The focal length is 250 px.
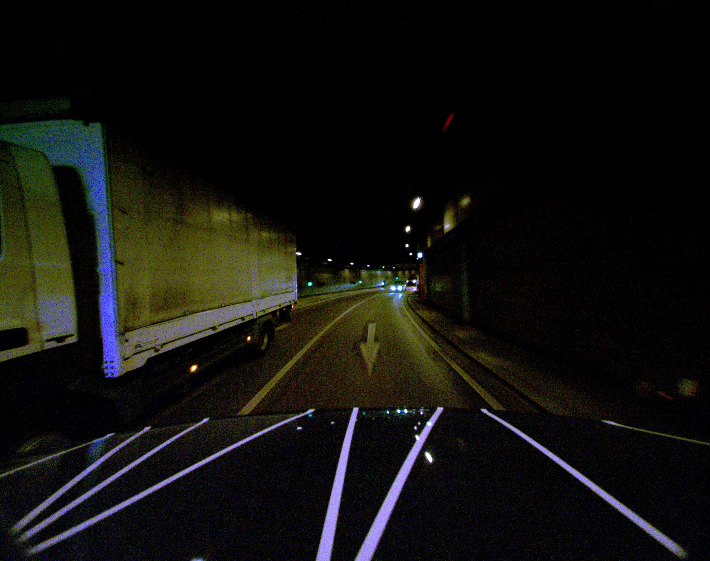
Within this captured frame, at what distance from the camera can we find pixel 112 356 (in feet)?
6.79

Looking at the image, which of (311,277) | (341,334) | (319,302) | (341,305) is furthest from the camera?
(311,277)

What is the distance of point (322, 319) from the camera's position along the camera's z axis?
11385 millimetres

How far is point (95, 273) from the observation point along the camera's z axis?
6.91 feet

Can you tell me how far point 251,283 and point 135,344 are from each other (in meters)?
2.31

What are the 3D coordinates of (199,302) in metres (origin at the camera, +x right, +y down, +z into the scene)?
(-1.96, 0.24, 3.11)

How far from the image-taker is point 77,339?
6.40 feet

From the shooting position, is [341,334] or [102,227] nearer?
[102,227]

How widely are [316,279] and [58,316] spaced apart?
98.1 ft

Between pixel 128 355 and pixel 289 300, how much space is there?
439cm

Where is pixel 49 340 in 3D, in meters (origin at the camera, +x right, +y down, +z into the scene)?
(-2.17, 0.40, 1.76)

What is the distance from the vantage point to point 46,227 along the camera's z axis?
1776 mm

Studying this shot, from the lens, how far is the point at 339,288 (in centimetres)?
3906

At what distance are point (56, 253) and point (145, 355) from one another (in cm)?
106

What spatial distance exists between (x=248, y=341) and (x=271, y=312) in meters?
0.97

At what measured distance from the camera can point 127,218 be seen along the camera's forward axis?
220 centimetres

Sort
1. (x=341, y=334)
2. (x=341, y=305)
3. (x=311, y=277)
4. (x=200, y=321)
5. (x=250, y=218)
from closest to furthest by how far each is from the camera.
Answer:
(x=200, y=321), (x=250, y=218), (x=341, y=334), (x=341, y=305), (x=311, y=277)

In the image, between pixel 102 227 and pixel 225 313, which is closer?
pixel 102 227

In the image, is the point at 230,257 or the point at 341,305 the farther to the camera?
the point at 341,305

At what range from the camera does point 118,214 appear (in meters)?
2.13

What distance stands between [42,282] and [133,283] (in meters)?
0.53

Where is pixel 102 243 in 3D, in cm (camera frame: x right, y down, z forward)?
(-209, -33, 205)

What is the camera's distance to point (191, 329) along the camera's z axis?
117 inches
